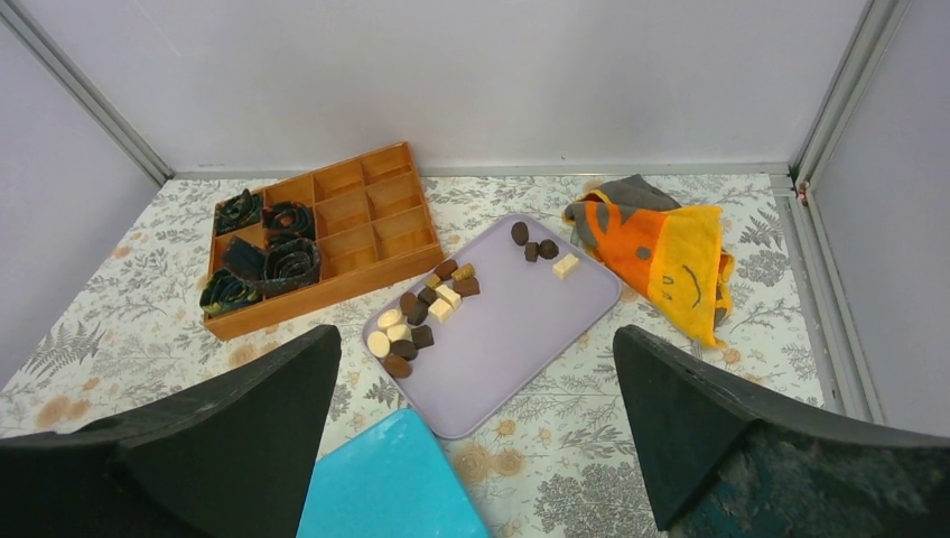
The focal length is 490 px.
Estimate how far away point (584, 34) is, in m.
0.64
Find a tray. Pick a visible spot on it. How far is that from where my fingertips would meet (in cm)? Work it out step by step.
Where the fingertips would meet: at (477, 334), depth ~ 14.9 cm
Tray: at (515, 324), depth ~ 63.0 cm
Ahead = object depth - fingertip depth = 63.0 - 14.9 = 48.1 cm
Right of the fingertips ~ 4.8 cm
Down from the fingertips ~ 4.6 cm
Straight-line distance = sqrt(ahead**2 + right**2 + down**2) = sqrt(48.1**2 + 4.8**2 + 4.6**2) = 48.6 cm
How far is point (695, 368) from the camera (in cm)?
10.3
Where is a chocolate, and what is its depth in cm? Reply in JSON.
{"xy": [519, 229], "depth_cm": 70.2}
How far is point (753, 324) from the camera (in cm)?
57.5
